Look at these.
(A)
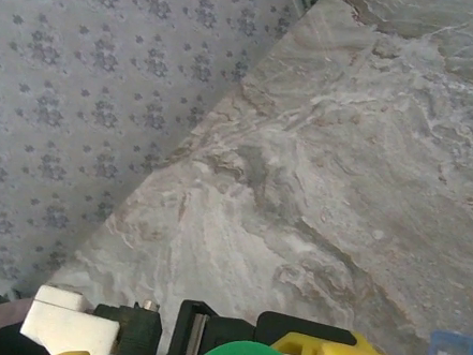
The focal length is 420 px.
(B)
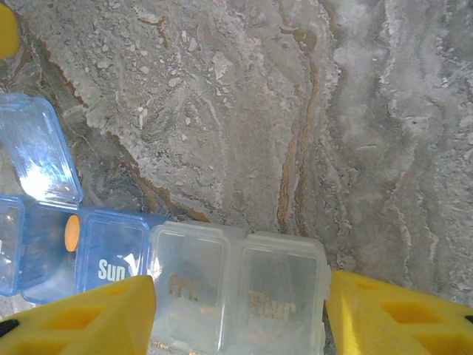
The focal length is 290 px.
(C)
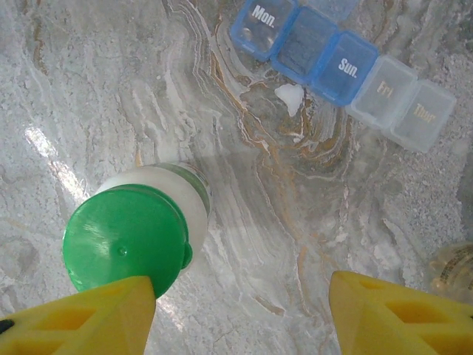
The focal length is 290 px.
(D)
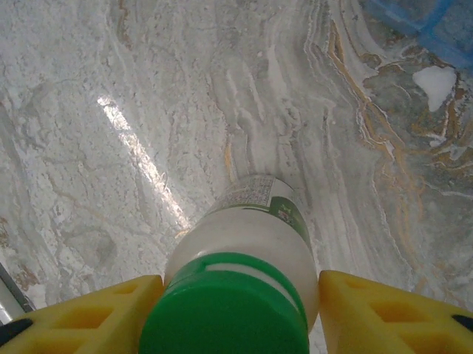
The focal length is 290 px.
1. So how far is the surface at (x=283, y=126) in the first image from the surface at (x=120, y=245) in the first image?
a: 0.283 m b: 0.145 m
a
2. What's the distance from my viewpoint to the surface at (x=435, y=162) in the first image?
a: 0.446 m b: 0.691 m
a
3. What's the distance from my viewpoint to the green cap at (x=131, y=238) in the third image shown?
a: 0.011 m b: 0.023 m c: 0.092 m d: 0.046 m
c
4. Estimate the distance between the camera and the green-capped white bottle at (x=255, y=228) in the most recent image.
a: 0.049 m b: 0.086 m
b
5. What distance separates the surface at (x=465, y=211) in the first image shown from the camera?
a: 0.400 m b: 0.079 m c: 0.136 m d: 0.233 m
a
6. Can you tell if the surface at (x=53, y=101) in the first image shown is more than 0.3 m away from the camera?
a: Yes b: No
a
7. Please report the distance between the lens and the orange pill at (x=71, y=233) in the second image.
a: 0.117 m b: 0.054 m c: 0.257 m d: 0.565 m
a
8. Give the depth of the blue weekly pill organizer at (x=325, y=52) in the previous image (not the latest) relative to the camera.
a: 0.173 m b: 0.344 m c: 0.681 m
a
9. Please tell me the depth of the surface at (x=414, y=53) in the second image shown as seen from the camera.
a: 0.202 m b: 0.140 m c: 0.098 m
c
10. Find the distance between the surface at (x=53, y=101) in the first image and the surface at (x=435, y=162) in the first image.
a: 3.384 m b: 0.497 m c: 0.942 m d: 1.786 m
b
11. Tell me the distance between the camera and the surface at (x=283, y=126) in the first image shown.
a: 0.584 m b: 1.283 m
a
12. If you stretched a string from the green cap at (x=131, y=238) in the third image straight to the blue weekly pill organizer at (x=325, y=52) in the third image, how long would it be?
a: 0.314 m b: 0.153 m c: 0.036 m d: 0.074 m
b
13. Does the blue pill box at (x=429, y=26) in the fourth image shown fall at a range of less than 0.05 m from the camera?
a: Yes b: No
b
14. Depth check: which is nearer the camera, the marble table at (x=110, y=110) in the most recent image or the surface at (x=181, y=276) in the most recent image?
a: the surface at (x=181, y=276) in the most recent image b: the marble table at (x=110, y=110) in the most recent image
a
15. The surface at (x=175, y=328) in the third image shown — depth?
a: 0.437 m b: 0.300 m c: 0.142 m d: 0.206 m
d
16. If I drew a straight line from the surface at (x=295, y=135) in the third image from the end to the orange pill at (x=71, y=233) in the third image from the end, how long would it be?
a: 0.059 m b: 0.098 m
b
